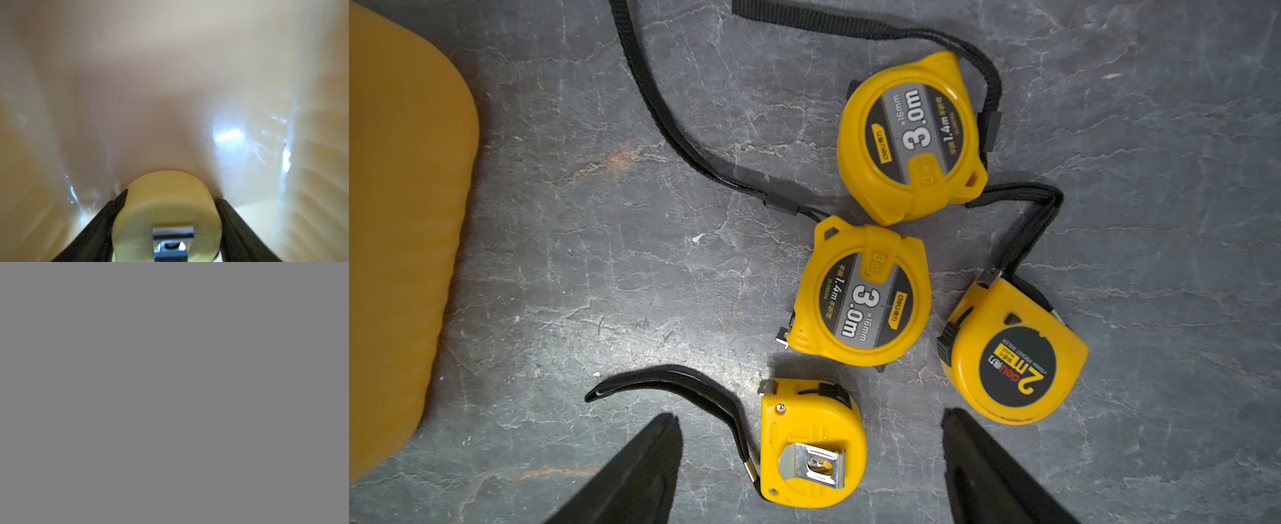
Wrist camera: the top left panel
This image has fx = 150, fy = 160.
distance from fingertips to the tape measure near (x=165, y=210) = 3.3cm
